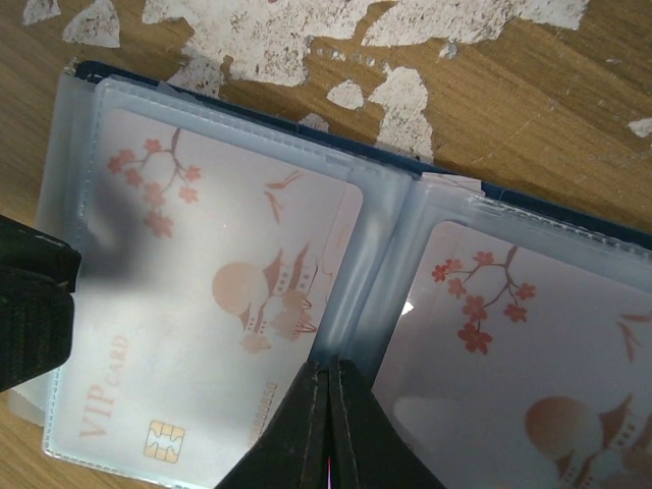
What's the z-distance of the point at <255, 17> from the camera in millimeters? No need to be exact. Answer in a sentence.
The point at <255, 17> sits about 89 mm away.
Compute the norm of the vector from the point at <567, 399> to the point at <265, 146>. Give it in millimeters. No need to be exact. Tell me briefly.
About 76 mm apart.
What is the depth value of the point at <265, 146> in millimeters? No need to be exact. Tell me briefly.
About 80 mm.
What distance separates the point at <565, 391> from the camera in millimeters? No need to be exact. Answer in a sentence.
It's about 75 mm away.
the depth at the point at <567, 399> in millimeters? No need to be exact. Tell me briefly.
Approximately 75 mm.
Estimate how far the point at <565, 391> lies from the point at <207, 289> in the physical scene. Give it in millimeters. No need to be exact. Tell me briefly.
~75 mm
